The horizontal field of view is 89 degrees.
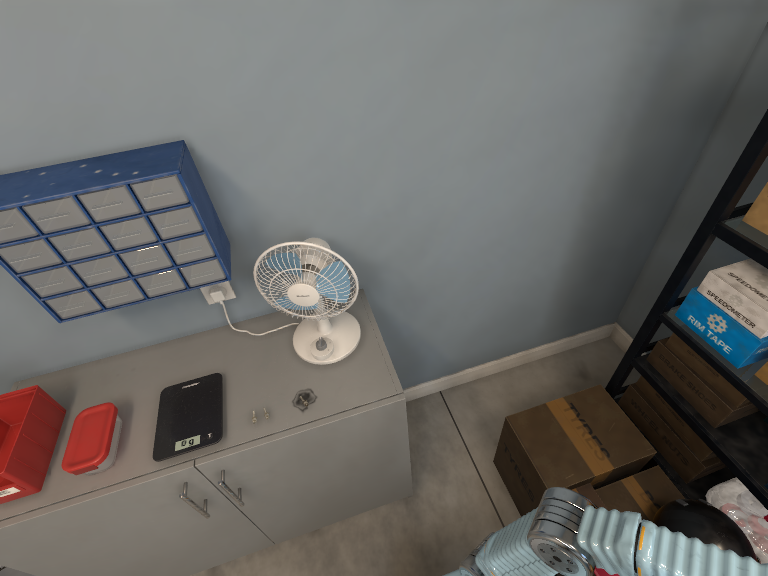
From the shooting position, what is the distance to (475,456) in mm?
1726

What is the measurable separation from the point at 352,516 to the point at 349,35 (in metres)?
1.580

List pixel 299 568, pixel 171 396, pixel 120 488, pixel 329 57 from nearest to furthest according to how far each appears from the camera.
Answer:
pixel 329 57
pixel 120 488
pixel 171 396
pixel 299 568

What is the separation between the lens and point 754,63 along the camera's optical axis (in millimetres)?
1199

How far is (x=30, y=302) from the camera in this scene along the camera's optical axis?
1.039 m

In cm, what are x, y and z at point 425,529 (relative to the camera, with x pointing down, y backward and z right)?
(94.8, -154.1, 16.3)

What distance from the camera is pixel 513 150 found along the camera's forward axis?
1.175 m

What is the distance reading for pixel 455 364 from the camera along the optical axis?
73.81 inches

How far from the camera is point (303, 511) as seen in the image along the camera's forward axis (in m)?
1.343

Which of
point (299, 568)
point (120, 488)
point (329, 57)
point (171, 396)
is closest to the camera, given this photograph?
point (329, 57)

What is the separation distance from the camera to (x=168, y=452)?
97.1cm

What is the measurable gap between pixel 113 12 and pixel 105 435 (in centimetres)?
92.0

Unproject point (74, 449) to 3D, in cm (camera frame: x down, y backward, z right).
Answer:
(39.0, -94.7, -74.7)

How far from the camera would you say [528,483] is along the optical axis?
1.383 meters

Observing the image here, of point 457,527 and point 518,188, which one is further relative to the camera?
point 457,527

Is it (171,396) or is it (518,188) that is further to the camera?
(518,188)

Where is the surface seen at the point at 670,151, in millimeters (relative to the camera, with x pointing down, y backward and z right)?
(-477, -1370, 1001)

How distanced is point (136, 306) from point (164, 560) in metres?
0.838

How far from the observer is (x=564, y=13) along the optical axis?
958 millimetres

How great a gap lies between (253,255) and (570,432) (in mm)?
1213

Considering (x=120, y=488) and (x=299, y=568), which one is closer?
(x=120, y=488)

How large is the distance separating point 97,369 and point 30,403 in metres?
0.223

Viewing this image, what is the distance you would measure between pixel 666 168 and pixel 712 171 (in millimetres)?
152
